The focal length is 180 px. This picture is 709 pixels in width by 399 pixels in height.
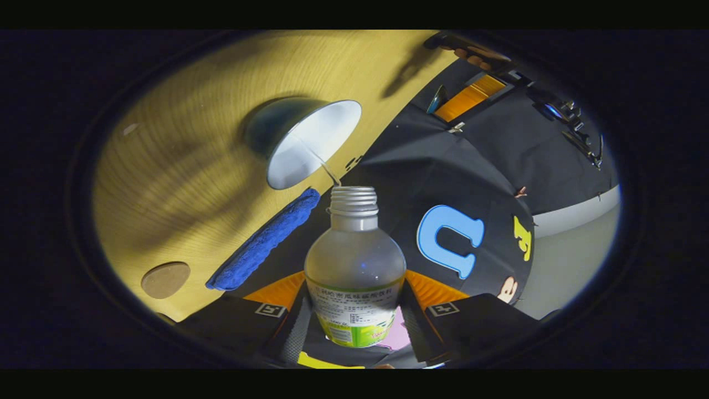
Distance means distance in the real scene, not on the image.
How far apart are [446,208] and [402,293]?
1.771ft

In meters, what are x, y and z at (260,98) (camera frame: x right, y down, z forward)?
(-0.066, -0.083, 0.087)

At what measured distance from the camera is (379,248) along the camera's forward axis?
0.09 metres

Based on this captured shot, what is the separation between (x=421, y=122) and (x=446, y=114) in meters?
0.44

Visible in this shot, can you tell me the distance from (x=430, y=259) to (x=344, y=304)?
1.680 feet

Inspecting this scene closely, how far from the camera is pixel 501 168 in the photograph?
1.571 ft

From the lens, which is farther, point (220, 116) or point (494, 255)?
point (494, 255)

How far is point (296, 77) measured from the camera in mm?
93

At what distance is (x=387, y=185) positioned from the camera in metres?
0.60

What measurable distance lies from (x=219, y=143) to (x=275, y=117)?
4.8 centimetres

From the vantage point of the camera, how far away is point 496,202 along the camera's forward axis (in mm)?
580

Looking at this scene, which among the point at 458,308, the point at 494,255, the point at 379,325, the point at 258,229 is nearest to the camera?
the point at 458,308

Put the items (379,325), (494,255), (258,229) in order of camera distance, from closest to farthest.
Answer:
(379,325) → (258,229) → (494,255)

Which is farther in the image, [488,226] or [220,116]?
[488,226]

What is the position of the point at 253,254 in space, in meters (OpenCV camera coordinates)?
(-0.197, 0.108, 0.287)

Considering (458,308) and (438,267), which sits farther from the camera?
(438,267)

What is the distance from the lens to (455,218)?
21.70 inches

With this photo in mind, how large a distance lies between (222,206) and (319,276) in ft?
0.47

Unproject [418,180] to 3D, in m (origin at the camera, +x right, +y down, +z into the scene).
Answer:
(0.216, -0.092, 0.572)

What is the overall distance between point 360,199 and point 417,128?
601 millimetres

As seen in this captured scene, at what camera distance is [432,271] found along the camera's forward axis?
50.4 centimetres

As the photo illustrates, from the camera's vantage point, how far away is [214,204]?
132 mm

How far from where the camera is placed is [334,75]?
0.409ft
